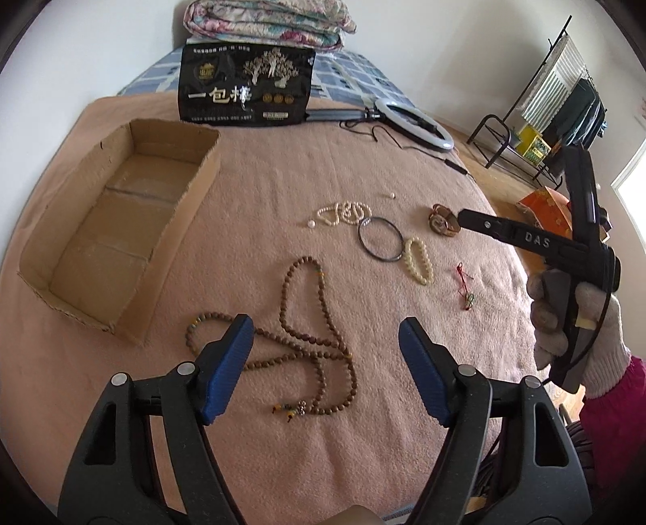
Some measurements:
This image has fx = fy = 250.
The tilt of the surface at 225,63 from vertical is 22°.
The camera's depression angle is 56°.
